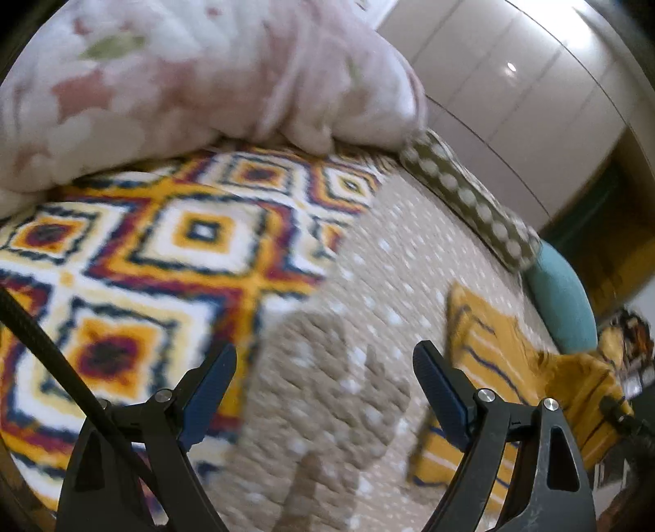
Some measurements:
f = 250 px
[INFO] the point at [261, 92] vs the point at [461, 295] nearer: the point at [261, 92]
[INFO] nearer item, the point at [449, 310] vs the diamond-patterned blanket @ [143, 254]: the diamond-patterned blanket @ [143, 254]
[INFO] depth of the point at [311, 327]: 0.179 metres
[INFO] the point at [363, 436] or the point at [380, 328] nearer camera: the point at [363, 436]
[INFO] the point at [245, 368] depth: 0.143 metres
